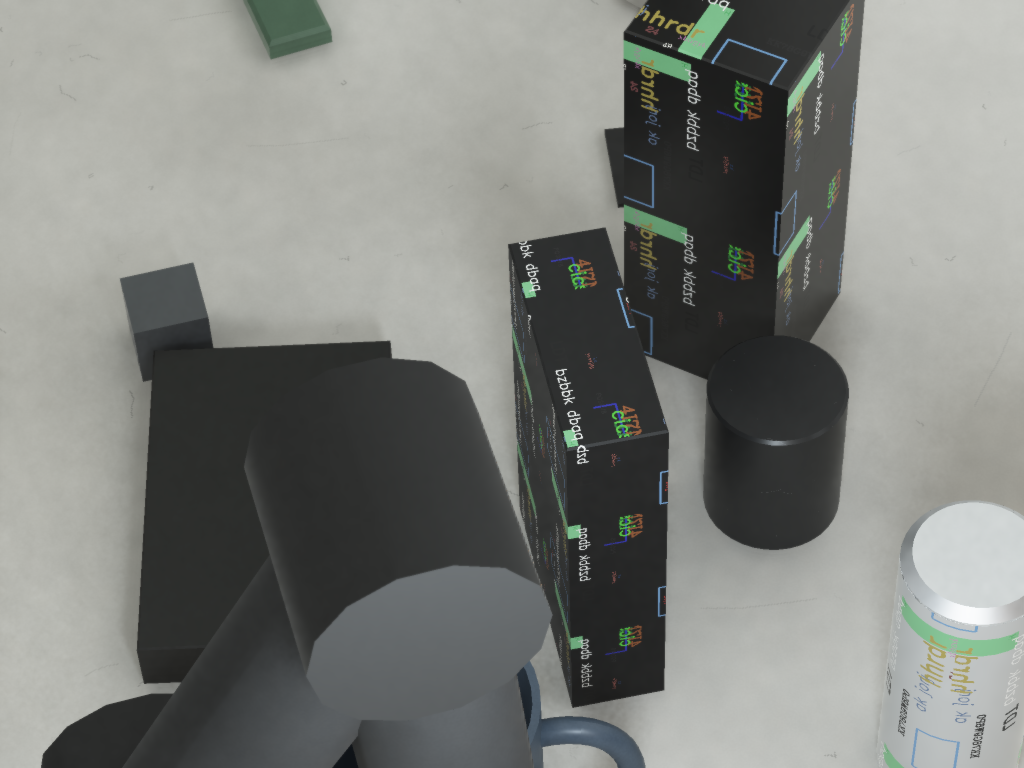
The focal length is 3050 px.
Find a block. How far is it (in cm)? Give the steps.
Location: (165, 313)
Endpoints: (130, 330), (206, 311)
Size in pixels = √((206 − 130)² + (330 − 311)²) = 78 px
Physical size ≈ 3.3 cm
Distance = focal length × physical size / size in pixels = 3050 × 3.3 / 78 = 129.0 cm
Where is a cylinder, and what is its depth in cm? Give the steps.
Location: (774, 441)
Endpoints: (763, 548), (782, 336)
Size in pixels = √((782 − 763)² + (548 − 336)²) = 213 px
Physical size ≈ 8.6 cm
Distance = focal length × physical size / size in pixels = 3050 × 8.6 / 213 = 123.1 cm
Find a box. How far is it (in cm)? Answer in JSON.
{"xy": [736, 170], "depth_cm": 116.9}
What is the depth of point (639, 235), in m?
1.228
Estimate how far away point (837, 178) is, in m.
1.230
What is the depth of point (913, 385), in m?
1.271
